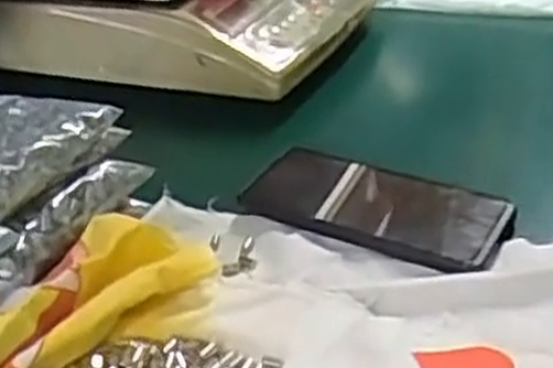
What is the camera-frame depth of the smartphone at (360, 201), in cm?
56.7
